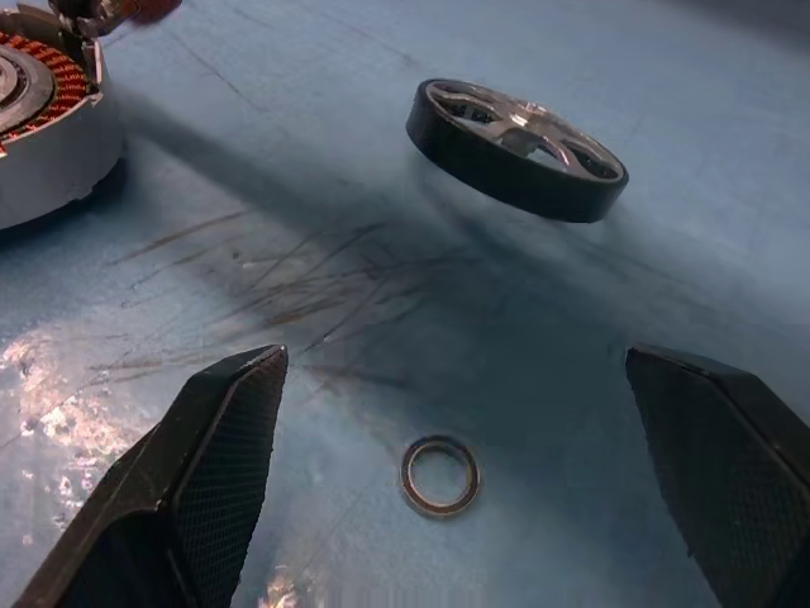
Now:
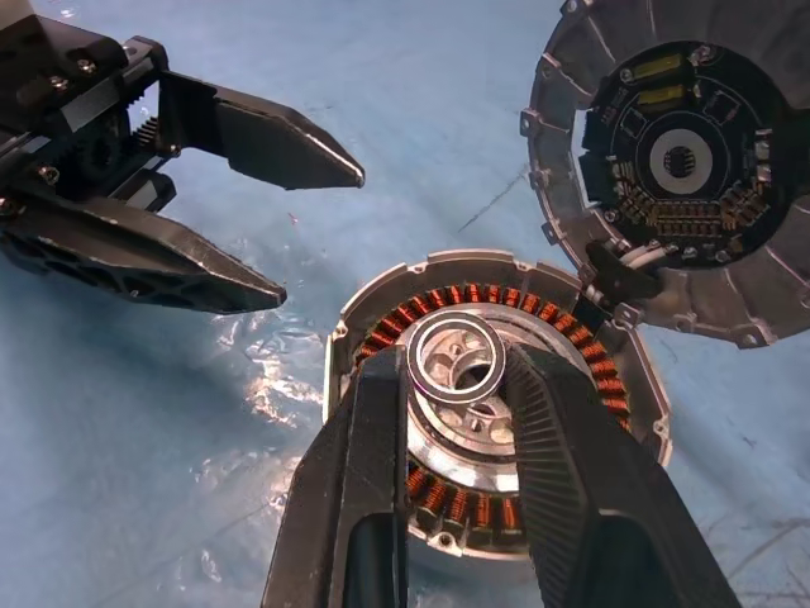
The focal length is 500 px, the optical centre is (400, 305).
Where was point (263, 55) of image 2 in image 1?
out of view
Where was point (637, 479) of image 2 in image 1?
on the gripper
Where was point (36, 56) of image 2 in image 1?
out of view
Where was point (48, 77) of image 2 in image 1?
out of view
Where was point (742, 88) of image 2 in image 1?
out of view
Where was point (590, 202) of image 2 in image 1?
out of view
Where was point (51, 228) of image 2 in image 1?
out of view
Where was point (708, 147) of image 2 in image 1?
out of view
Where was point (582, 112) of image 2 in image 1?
out of view
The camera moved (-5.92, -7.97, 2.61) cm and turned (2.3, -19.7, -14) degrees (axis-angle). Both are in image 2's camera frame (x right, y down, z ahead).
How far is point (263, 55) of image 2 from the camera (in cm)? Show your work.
Same point in image 1: out of view, so can't triangulate
Depth by eye: about 29.5 cm
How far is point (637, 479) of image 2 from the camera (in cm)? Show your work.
Same point in image 1: it moves with the camera, so can't triangulate
Depth by eye: about 6.4 cm
